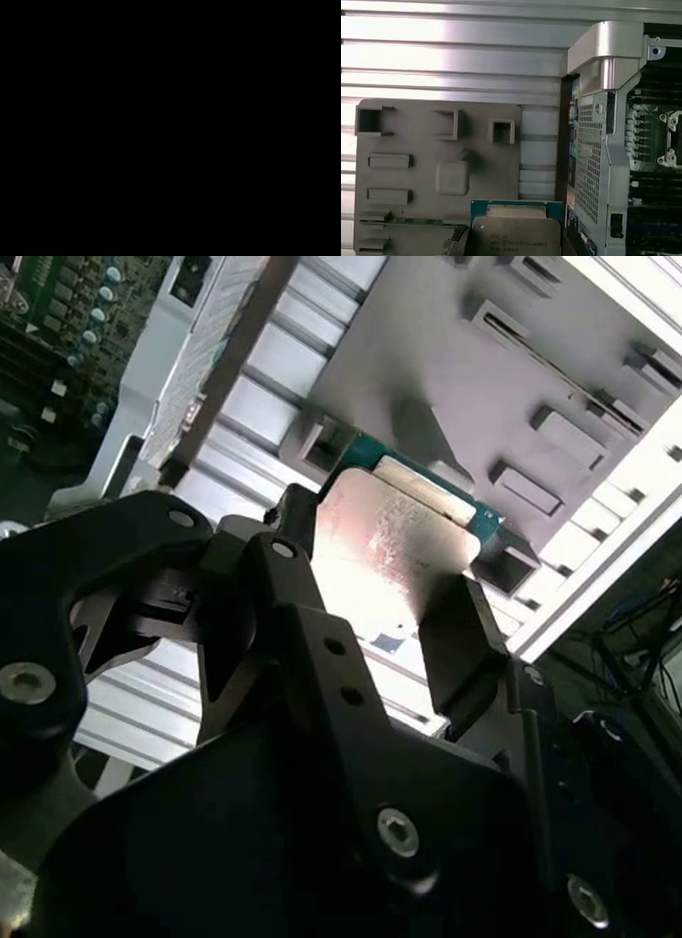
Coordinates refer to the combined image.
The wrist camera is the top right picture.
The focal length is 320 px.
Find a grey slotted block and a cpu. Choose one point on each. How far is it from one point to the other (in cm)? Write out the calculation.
Grey slotted block: at (437, 176), depth ~ 28.5 cm
Cpu: at (514, 253), depth ~ 15.1 cm
Gap across the image ~ 6.2 cm
Depth gap = 28.5 - 15.1 = 13.4 cm
Straight-line distance = sqrt(gap across the image**2 + depth gap**2) = sqrt(6.2**2 + 13.4**2) = 14.8 cm
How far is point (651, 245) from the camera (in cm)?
35.3
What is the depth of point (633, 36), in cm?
25.9
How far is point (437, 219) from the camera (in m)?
0.420
